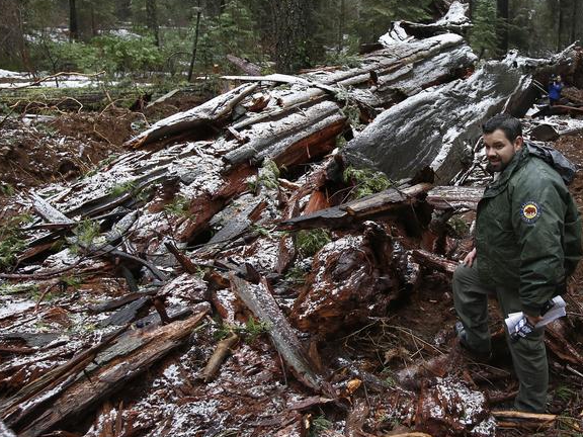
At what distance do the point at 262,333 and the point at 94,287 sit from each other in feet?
6.17

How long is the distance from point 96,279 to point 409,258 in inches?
126

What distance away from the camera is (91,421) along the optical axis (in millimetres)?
3079

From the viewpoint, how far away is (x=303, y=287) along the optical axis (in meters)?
4.15

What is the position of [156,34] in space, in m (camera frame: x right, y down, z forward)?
(-4.88, -6.64, 16.61)

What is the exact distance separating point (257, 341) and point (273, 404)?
598mm

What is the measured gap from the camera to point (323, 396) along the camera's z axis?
3272mm

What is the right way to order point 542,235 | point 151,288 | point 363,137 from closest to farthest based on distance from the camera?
point 542,235 → point 151,288 → point 363,137

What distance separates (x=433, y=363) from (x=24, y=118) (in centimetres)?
855

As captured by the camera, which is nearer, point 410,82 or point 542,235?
point 542,235

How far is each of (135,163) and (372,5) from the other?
42.8 ft

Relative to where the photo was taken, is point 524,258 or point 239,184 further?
point 239,184

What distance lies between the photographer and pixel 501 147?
329cm

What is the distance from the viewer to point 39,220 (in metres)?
5.51

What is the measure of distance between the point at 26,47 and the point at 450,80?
13.2 metres

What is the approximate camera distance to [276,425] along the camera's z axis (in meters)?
3.06

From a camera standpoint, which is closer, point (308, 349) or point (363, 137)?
point (308, 349)

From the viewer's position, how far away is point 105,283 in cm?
458

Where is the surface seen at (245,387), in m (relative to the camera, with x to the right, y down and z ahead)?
(-0.34, 1.26, 3.37)

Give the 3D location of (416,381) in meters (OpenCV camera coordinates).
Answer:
(0.99, 1.29, 3.57)

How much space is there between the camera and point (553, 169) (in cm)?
323

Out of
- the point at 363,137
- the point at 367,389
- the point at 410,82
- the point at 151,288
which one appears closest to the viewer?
the point at 367,389

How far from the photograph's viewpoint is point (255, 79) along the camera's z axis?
794 centimetres
